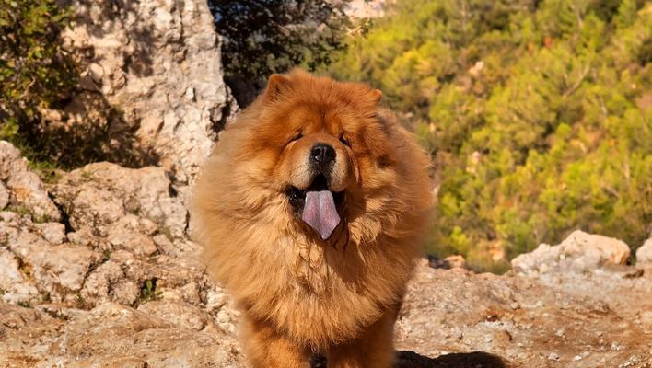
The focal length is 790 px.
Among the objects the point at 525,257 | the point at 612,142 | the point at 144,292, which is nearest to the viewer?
the point at 144,292

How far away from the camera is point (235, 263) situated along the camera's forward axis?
4.02m

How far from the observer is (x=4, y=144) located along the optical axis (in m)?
6.15

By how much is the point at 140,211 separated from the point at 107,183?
40 cm

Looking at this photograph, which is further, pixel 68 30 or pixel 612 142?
pixel 612 142

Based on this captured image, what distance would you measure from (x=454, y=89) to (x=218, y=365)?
23216mm

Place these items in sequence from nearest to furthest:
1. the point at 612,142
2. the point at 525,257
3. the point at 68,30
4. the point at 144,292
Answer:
the point at 144,292 → the point at 68,30 → the point at 525,257 → the point at 612,142

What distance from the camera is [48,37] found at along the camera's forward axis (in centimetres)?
774

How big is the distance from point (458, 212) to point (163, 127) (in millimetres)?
15236

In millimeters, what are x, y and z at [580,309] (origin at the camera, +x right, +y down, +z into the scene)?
(2406, 1188, 7473)

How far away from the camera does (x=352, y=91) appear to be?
4.05 metres

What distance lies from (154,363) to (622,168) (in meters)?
16.7

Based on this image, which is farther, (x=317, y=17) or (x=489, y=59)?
(x=489, y=59)

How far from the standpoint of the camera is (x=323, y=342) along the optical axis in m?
4.05

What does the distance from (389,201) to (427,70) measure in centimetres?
2526

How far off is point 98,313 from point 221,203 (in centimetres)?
166

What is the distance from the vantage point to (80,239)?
607 centimetres

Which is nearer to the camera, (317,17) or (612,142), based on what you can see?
(317,17)

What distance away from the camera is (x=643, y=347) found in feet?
19.7

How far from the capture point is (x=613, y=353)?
19.6 ft

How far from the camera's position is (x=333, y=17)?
10539 mm

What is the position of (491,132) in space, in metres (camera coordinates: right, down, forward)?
(5.11, -1.58, 24.45)

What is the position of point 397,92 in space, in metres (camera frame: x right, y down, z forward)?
(2.38, -3.06, 26.41)
